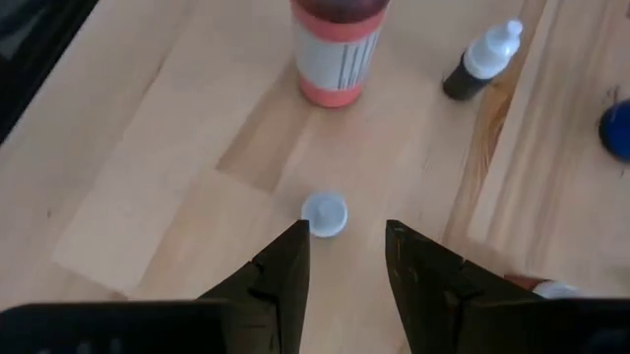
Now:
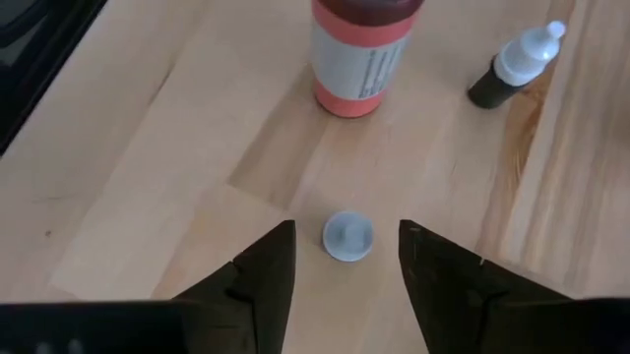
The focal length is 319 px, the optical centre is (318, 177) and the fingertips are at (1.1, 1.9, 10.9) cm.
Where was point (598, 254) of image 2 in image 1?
[556, 236]
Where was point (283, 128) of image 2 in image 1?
[269, 118]
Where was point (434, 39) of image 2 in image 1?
[411, 34]
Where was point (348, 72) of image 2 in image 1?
[326, 65]
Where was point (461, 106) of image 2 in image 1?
[436, 98]
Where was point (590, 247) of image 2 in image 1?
[549, 230]
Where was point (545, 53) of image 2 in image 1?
[507, 49]
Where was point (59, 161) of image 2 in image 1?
[57, 148]
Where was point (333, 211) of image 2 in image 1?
[312, 192]
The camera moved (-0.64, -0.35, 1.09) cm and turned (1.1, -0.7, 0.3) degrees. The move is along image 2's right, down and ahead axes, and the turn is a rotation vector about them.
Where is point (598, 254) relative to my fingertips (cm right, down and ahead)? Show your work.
In image 1: (556, 236)
Lens distortion: small
With the camera's turn undone = (556, 236) rotated by (-1.1, 0.7, -0.3) degrees = (563, 242)
Disparity in x = 563 - 598 = -35 px
Pixels from centre = 563 - 318 = 245 px
Depth = (focal length * move right - pixels from centre * move ahead) / disparity = (319 * (-0.64) - 245 * 1.09) / (-35) = (-204.16 - 267.05) / (-35) = -471.21 / (-35) = 13.5 cm
Right of the camera: about 12.0 cm
Down from the camera: about 3.3 cm
Offset = (right, down, depth) - fingertips = (12.0, 3.3, 13.5) - (1.1, 1.9, 10.9) = (10.9, 1.4, 2.6) cm
Between the fingers? no
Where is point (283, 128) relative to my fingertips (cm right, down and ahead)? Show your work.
In image 1: (269, 118)
Lens distortion: small
With the camera's turn undone = (269, 118) rotated by (-1.1, 0.7, -0.3) degrees = (273, 125)
Disparity in x = 273 - 283 = -10 px
Pixels from centre = 273 - 318 = -45 px
Depth = (focal length * move right - pixels from centre * move ahead) / disparity = (319 * (-0.64) - (-45) * 1.09) / (-10) = (-204.16 - (-49.05)) / (-10) = -155.11 / (-10) = 15.5 cm
Right of the camera = (x - centre x) * depth / focal length = (283 - 318) * 15.5 / 319 = -1.7 cm
Down from the camera = (y - centre y) * depth / focal length = (128 - 177) * 15.5 / 319 = -2.4 cm
Offset = (right, down, depth) - fingertips = (-1.7, -2.4, 15.5) - (1.1, 1.9, 10.9) = (-2.8, -4.3, 4.6) cm
Between the fingers? no
